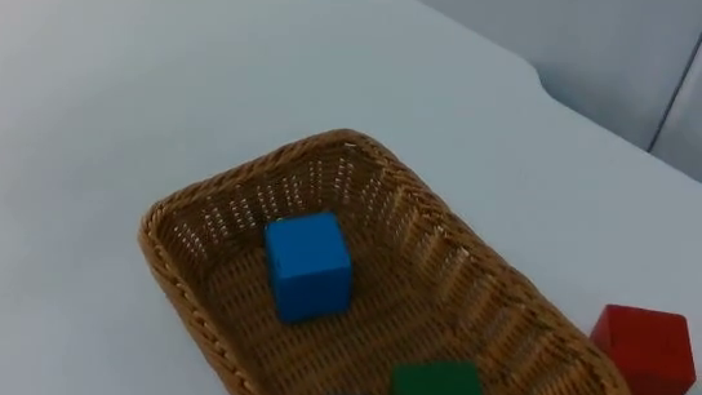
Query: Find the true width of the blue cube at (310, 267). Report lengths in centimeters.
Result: ~5.2 centimeters
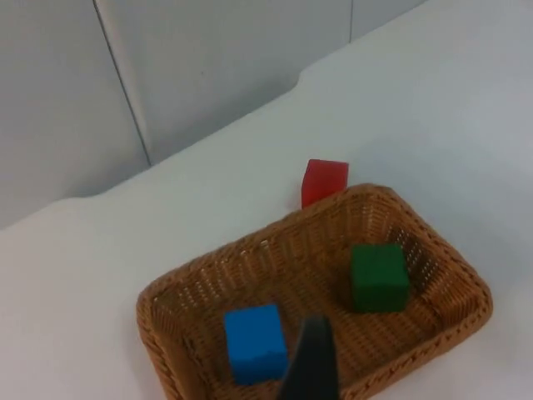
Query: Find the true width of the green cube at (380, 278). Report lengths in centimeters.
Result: ~5.2 centimeters
